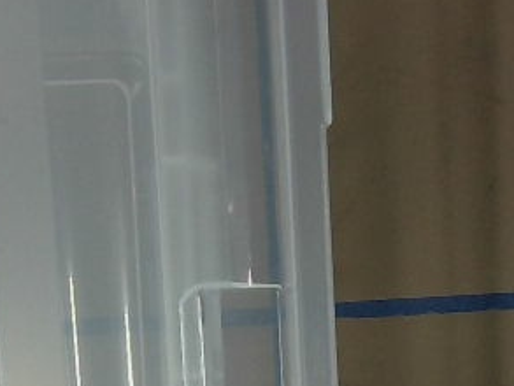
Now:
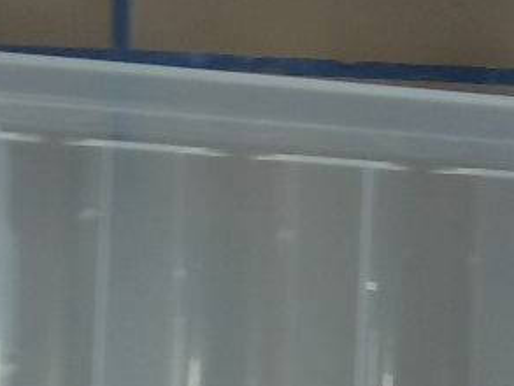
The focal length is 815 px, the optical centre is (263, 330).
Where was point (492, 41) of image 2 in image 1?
out of view
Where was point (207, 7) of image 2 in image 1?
out of view
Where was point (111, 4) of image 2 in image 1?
out of view
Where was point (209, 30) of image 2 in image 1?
out of view
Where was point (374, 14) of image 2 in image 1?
out of view
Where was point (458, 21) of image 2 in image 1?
out of view
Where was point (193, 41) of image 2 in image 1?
out of view
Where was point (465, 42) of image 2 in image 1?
out of view
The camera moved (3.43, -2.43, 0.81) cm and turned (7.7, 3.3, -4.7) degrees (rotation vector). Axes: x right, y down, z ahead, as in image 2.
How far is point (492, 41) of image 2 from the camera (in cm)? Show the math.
Match in image 1: out of view, so can't triangulate
Depth by eye ≈ 46.5 cm
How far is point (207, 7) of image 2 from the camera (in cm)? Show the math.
Match in image 1: out of view, so can't triangulate
Depth by eye ≈ 45.1 cm
